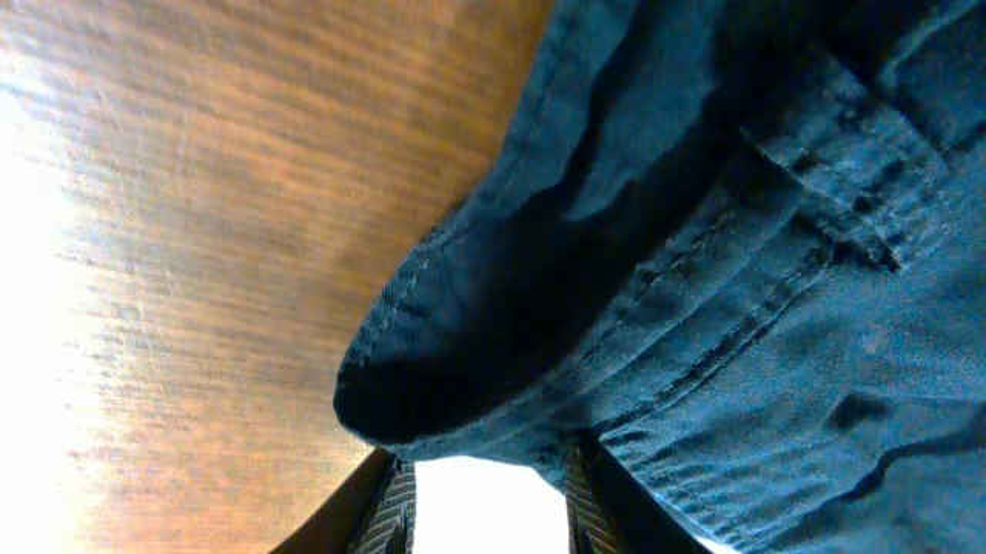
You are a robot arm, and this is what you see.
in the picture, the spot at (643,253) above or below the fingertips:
above
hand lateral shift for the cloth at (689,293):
0.033 metres right
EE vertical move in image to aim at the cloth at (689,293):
up
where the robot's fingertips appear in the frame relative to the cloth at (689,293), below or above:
below
